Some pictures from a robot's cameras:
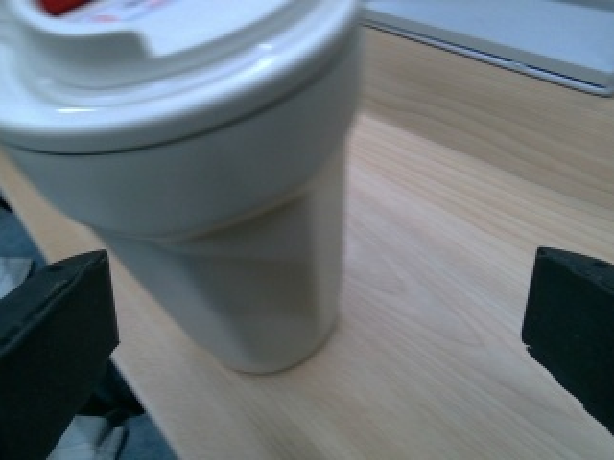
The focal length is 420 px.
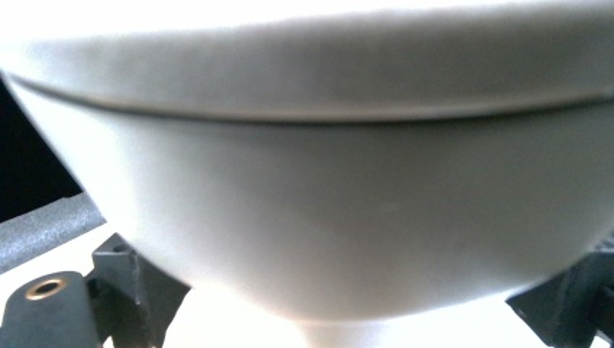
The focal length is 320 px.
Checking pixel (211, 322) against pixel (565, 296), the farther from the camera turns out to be pixel (211, 322).
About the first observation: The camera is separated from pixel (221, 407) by 173 millimeters.
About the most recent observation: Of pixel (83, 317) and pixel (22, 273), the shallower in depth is pixel (83, 317).
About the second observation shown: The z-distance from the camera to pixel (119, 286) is 72 millimeters.
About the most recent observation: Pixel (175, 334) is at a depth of 379 millimeters.
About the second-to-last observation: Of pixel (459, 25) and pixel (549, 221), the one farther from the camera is pixel (459, 25).
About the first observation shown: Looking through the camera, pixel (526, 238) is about 212 millimeters away.
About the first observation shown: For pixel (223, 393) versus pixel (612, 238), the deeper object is pixel (612, 238).
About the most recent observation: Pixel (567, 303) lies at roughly 71 millimeters from the camera.
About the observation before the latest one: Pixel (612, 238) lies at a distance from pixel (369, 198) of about 118 millimeters.
